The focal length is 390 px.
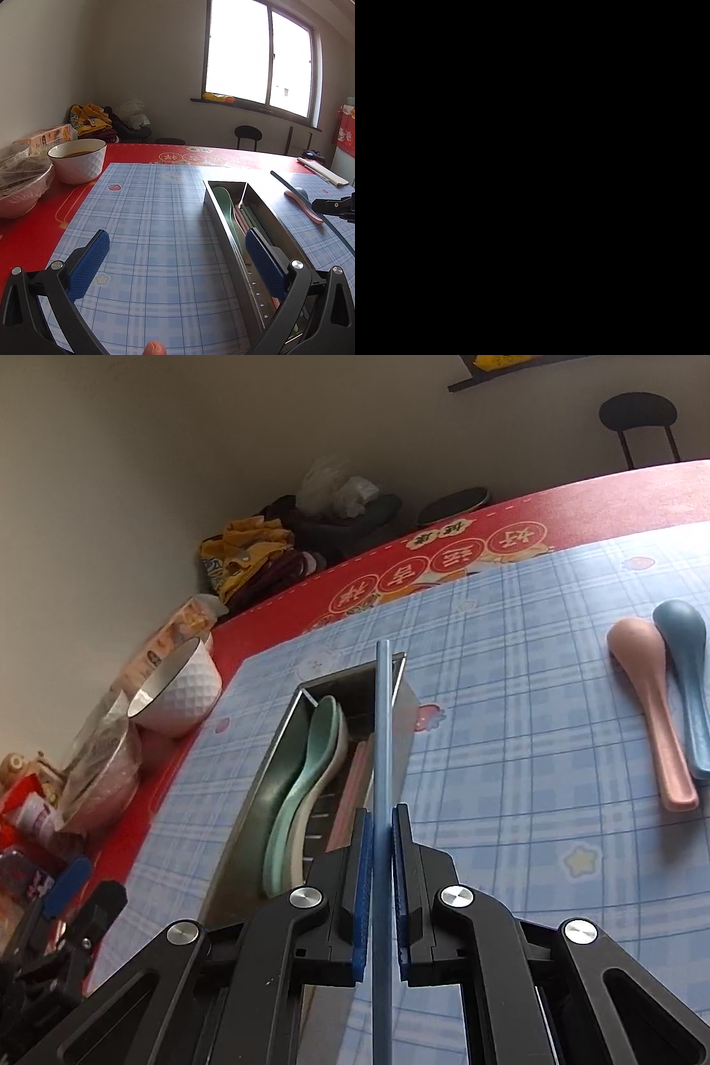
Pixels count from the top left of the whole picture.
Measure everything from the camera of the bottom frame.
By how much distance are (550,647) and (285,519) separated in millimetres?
976

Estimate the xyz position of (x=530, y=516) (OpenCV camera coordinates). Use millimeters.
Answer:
(204, -235, 395)

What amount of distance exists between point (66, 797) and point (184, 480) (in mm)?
993

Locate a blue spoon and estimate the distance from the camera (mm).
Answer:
[688,686], 149 mm

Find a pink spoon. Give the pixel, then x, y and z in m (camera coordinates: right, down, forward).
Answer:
(649, 718), at (0.148, 0.003, 0.158)

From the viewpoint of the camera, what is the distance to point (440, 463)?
101.1 centimetres

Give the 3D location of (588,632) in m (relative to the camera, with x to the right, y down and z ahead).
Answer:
(0.156, -0.054, 0.227)

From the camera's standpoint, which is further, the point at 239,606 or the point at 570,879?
the point at 239,606

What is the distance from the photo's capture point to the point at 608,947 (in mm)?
52

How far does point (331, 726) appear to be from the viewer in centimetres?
26.2

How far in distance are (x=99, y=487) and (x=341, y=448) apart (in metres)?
0.740

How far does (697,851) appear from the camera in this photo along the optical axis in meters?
0.108

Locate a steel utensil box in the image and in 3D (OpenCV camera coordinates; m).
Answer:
(254, 807), at (-0.063, 0.061, 0.236)

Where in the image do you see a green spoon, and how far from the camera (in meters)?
(311,763), 0.266 meters

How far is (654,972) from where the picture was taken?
3.51 inches

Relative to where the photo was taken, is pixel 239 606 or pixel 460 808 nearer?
pixel 460 808

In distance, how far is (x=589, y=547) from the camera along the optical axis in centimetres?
29.2

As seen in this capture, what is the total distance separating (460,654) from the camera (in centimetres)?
28.6

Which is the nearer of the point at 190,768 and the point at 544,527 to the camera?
the point at 544,527

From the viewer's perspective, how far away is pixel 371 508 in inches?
39.22

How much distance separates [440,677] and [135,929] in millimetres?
344

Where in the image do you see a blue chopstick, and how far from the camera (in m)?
(383, 718), 0.148 m
